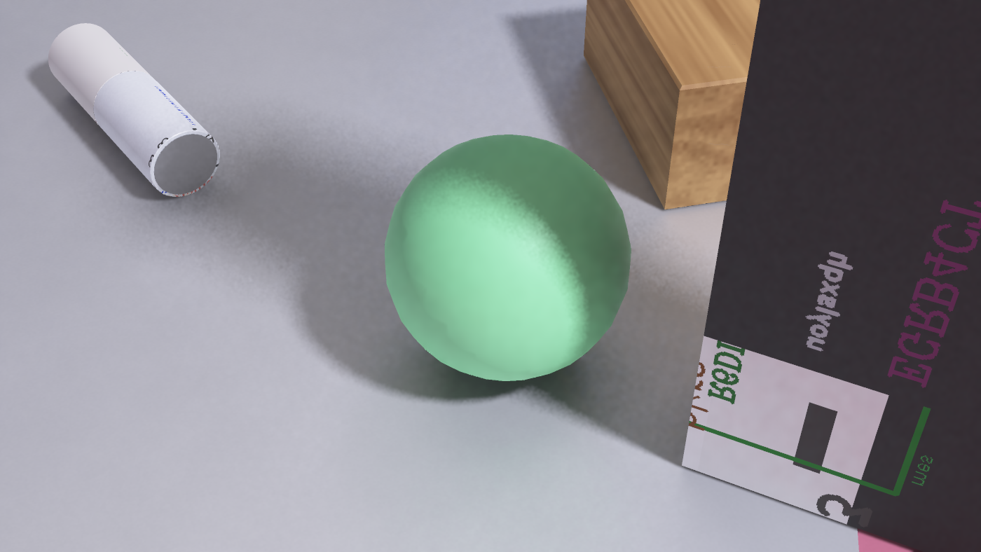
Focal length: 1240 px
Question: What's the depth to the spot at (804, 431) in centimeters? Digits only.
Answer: 25

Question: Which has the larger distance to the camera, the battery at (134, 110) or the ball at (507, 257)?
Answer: battery

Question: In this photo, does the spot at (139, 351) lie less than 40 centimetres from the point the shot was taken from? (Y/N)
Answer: Y.

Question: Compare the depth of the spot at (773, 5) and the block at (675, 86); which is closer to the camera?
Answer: spot at (773, 5)

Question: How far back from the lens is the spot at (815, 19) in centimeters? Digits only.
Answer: 20

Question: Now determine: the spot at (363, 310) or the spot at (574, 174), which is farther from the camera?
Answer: spot at (363, 310)

